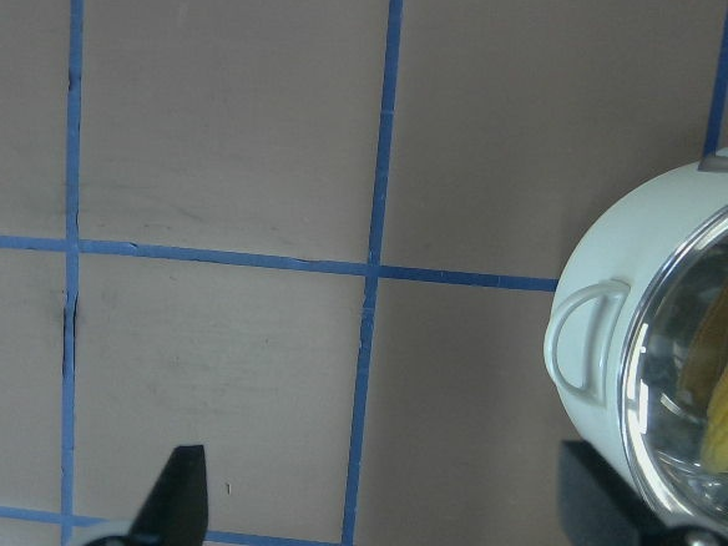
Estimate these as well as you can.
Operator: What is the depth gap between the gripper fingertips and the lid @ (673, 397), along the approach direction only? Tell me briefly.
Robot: I'd say 9.2 in.
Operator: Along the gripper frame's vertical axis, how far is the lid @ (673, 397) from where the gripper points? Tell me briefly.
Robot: Go 2.8 in down.
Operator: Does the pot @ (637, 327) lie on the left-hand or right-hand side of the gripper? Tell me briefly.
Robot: Easy: right.
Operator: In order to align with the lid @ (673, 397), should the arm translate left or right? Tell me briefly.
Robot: That's right.
